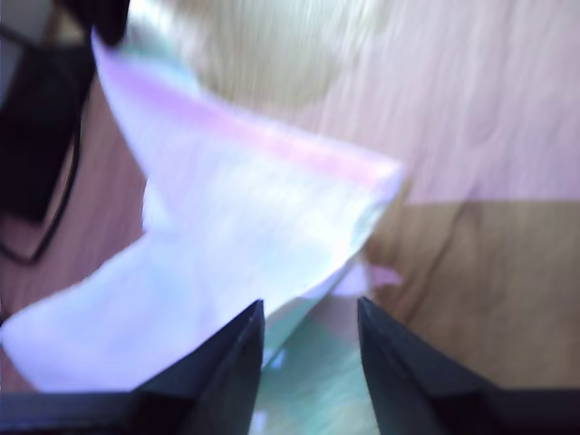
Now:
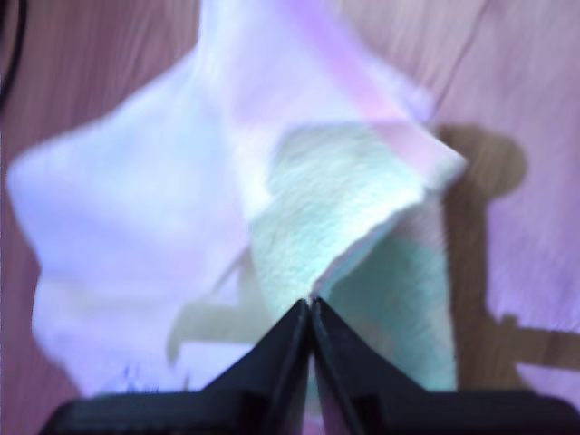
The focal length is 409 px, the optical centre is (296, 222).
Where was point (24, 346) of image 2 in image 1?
out of view
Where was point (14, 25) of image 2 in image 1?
[68, 179]
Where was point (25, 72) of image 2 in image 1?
[70, 222]
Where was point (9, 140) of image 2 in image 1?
[48, 282]
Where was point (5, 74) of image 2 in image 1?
[55, 221]
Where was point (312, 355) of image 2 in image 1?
on the gripper
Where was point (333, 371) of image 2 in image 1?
on the gripper
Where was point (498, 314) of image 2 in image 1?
out of view
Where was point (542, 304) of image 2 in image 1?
out of view
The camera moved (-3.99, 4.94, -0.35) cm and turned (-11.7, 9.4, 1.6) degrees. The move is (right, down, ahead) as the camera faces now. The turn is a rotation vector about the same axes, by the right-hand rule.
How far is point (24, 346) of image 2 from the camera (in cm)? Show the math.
Match in image 1: out of view, so can't triangulate
Depth by eye ≈ 27.6 cm
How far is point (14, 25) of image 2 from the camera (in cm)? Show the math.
Match in image 1: (68, 179)
Lens distortion: small
With the camera's turn undone = (68, 179) rotated by (11.7, -9.4, -1.6) degrees = (-46, 89)
Disparity in y = 89 − 25 = 64 px
Pixels from centre = 89 − 222 = -133 px
Depth = (focal length × move down − pixels from centre × move ahead) ÷ disparity = (409 × 4.94 − (-133) × (-0.35)) ÷ 64 = (2020.46 − 46.55) ÷ 64 = 1973.91 ÷ 64 = 30.8 cm
